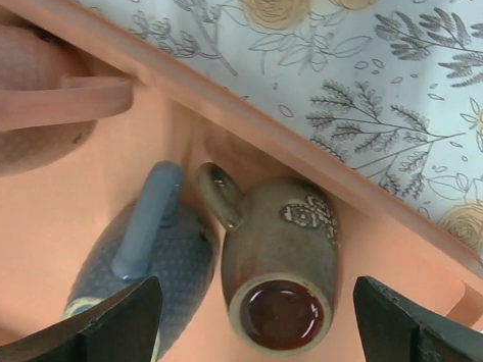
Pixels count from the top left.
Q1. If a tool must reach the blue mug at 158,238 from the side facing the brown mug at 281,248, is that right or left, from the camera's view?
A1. right

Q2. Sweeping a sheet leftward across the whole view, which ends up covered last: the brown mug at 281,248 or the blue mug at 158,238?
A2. the blue mug

